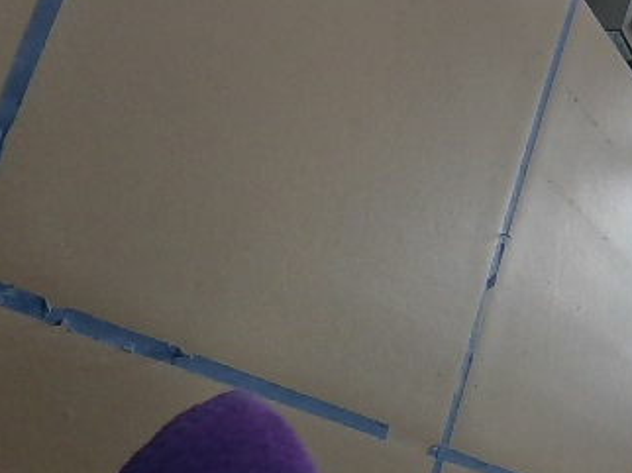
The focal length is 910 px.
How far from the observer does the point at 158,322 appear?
1.545 ft

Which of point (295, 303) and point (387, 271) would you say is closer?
point (295, 303)

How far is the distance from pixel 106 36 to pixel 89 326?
13.4 centimetres

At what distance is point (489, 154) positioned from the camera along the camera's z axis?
2.233ft

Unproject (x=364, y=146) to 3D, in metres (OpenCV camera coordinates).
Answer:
(0.030, -0.056, 0.575)

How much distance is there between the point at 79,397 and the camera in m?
0.441

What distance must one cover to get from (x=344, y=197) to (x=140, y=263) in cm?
15.2

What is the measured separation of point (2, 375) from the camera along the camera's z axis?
413 mm

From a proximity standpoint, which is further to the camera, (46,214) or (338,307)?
(338,307)

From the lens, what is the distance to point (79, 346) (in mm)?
439

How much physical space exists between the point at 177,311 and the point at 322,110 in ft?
0.492

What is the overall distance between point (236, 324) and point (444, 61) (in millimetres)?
246

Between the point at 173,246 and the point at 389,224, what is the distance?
17.4 cm

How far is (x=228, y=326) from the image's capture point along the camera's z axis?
1.656ft

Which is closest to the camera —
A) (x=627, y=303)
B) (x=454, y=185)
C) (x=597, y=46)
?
(x=454, y=185)

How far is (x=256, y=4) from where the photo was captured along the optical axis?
50.1 centimetres

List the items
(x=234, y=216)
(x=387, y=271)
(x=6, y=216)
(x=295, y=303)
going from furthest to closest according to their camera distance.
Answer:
1. (x=387, y=271)
2. (x=295, y=303)
3. (x=234, y=216)
4. (x=6, y=216)

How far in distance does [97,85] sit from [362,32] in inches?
7.48

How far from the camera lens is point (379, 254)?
1.950 ft

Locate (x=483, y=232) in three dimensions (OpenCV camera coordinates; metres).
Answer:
(0.127, -0.003, 0.686)

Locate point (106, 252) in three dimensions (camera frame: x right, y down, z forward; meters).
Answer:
(-0.097, 0.008, 0.446)

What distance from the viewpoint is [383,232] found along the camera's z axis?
596 millimetres

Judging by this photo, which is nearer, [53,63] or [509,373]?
[53,63]
